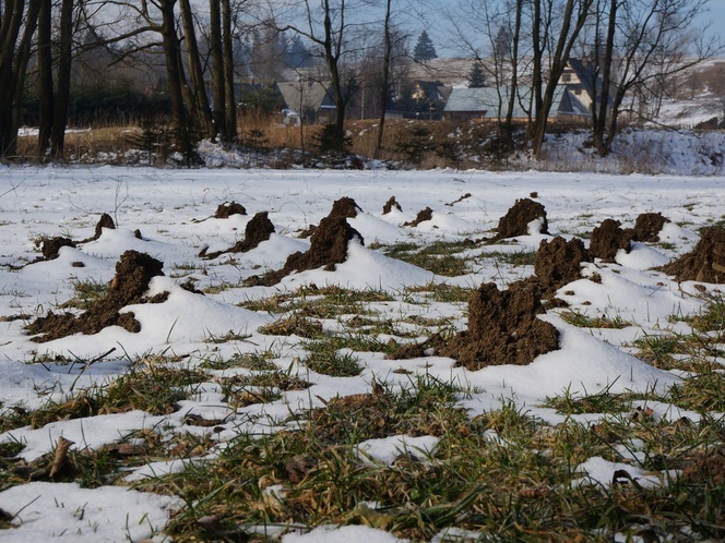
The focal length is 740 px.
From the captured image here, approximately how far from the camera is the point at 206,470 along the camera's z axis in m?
2.25

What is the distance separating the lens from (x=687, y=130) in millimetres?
38132

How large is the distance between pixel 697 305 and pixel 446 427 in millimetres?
3300

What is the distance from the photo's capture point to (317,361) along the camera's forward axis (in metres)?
3.55

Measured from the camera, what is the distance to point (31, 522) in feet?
6.65

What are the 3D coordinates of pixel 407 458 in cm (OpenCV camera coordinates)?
(14, 59, 231)

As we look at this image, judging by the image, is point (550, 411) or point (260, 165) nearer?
point (550, 411)

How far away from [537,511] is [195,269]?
5679 mm

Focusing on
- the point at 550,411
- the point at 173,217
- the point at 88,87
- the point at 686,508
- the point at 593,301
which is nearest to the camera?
the point at 686,508

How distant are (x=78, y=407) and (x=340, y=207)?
214 inches

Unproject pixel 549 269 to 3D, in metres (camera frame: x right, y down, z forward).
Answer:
(1.44, -0.01, 5.66)

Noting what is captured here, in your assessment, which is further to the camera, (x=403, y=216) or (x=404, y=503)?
(x=403, y=216)

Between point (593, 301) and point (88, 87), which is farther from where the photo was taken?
point (88, 87)

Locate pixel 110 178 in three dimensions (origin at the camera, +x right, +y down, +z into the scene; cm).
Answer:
(-518, -192, 1522)

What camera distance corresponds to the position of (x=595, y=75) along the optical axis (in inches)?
1231

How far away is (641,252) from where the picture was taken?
686 centimetres

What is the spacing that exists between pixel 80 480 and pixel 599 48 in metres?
34.3

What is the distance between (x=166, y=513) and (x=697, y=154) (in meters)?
37.1

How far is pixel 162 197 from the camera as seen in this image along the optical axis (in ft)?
43.5

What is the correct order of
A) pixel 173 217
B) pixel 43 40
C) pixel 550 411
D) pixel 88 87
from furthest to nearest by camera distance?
pixel 88 87
pixel 43 40
pixel 173 217
pixel 550 411

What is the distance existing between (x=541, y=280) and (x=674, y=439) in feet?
10.7

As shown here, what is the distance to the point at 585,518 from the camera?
74.8 inches

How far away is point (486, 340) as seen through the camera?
3628mm
